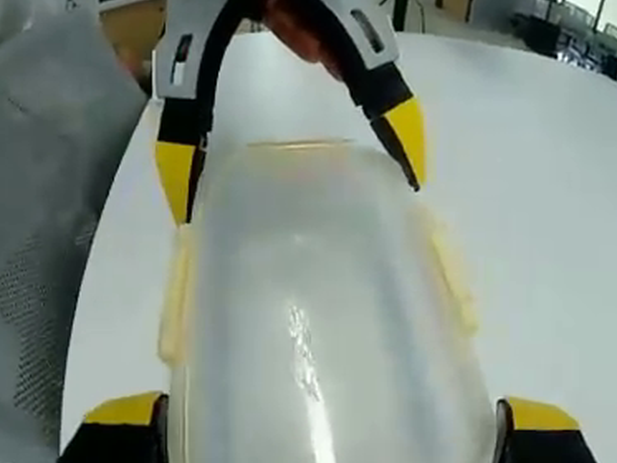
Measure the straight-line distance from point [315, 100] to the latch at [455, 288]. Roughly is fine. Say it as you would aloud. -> Thirty-one centimetres
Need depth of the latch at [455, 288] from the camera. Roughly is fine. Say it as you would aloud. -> Fourteen centimetres
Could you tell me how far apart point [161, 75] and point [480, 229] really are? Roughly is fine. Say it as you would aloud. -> Twenty-five centimetres
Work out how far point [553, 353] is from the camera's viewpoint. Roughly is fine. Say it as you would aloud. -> Eighteen centimetres
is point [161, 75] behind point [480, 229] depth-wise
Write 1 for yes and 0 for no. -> 0
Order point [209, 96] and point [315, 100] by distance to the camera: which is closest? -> Point [209, 96]
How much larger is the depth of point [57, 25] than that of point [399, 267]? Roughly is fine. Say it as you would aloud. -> Seven centimetres
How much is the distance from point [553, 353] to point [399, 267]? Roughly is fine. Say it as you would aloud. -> Thirteen centimetres
